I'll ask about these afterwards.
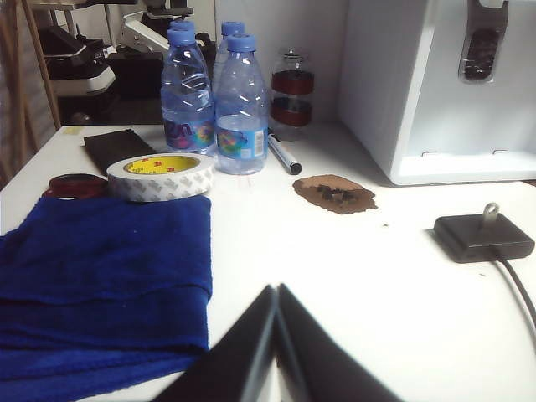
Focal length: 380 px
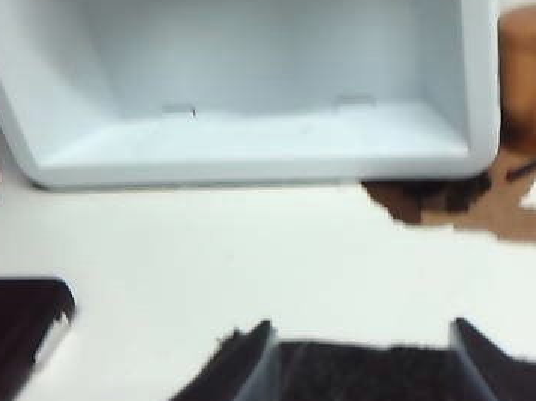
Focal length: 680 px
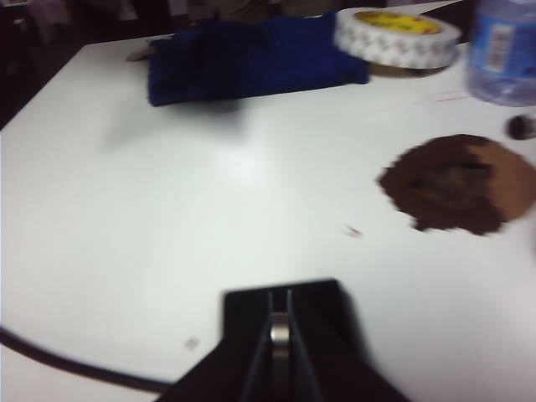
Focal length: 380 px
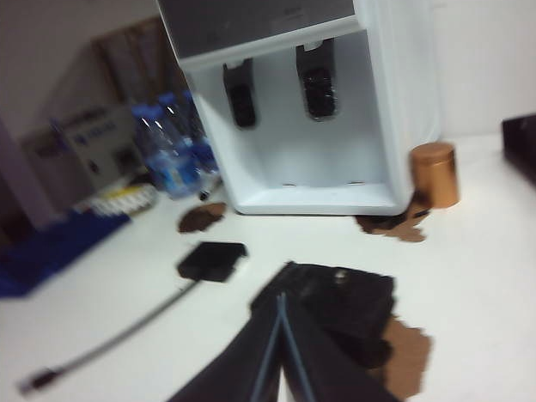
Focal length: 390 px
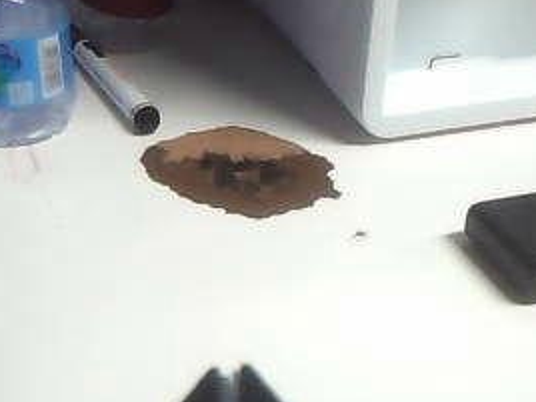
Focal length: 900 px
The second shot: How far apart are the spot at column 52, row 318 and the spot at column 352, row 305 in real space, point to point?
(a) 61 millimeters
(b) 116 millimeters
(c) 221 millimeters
b

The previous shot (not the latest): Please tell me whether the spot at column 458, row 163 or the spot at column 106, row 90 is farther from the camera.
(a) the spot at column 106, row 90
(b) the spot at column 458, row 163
a

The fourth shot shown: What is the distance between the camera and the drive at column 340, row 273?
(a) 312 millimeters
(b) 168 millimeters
a

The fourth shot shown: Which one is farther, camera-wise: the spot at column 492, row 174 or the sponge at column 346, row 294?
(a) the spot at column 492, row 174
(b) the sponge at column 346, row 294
a

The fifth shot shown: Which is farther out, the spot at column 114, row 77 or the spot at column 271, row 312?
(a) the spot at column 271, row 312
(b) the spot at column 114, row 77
b

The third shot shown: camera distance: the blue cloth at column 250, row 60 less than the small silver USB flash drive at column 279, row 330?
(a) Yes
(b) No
b

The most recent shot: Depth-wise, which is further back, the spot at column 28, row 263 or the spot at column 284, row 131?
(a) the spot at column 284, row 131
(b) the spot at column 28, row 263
a

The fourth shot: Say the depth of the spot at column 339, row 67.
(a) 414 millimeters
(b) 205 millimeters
a

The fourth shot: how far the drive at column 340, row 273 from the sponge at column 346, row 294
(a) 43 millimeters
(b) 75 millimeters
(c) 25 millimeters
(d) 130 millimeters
c

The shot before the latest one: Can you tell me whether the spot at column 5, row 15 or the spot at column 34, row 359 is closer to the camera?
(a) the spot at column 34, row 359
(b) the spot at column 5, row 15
a

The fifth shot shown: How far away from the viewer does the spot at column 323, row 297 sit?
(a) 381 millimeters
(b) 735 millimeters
a

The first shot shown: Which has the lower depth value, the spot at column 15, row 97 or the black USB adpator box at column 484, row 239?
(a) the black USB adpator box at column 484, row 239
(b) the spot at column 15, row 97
a

